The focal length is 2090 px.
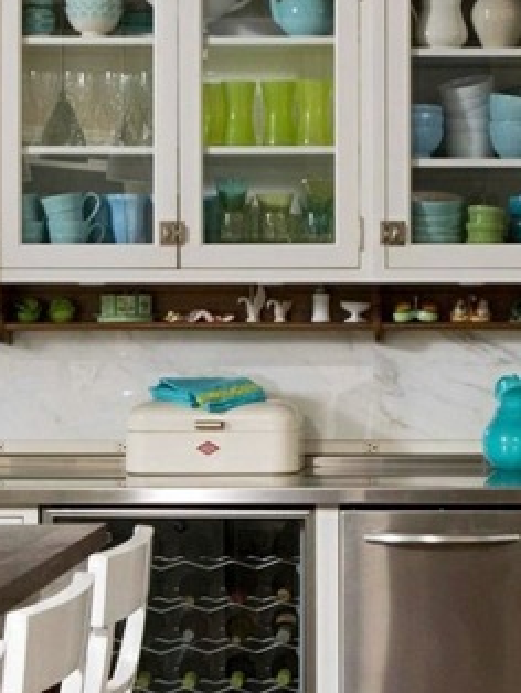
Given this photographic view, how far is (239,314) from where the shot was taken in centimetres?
513

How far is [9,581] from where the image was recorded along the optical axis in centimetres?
308

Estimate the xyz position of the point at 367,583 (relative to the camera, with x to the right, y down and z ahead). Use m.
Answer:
(0.24, 0.52, 4.64)

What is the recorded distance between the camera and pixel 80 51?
4.89 metres

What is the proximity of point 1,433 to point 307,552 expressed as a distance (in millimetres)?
959

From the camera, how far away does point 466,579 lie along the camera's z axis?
183 inches

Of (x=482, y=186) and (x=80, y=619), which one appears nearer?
(x=80, y=619)

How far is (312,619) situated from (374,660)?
6.5 inches

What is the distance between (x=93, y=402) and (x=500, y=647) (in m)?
1.21

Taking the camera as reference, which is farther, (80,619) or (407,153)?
(407,153)

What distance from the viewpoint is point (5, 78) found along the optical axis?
4.85 metres

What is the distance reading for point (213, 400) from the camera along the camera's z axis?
16.1 feet

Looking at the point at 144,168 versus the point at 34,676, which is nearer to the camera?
the point at 34,676

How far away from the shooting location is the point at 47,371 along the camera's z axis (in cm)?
520

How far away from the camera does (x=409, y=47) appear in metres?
4.87

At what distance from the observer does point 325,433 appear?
5.20 metres

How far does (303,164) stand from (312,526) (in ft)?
2.86

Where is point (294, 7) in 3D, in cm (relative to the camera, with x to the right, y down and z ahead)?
(8, -80, 491)

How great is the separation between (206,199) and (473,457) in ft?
3.10

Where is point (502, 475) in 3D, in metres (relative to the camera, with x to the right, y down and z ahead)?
(0.56, 0.30, 4.91)

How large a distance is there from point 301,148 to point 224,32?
1.09ft
